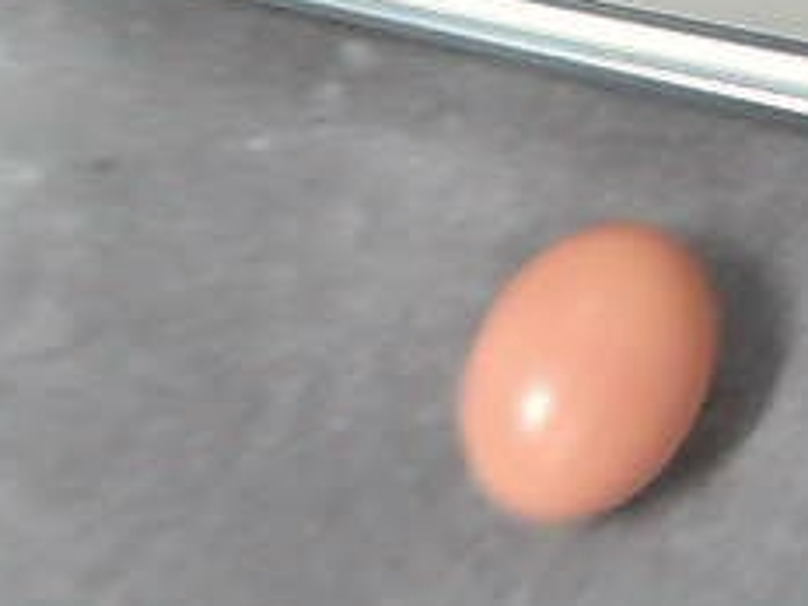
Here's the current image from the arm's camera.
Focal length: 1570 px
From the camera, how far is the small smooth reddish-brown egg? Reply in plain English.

About 0.283 m.

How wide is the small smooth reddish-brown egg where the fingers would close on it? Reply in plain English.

Probably around 0.044 m.

